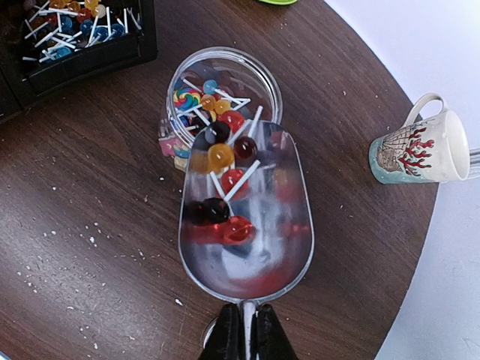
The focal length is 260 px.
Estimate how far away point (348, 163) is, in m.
0.339
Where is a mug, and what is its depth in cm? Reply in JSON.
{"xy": [427, 150], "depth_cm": 25.6}
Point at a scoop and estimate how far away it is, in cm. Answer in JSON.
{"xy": [249, 273], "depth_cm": 10.0}
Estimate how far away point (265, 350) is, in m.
0.061
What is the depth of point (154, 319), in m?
0.217
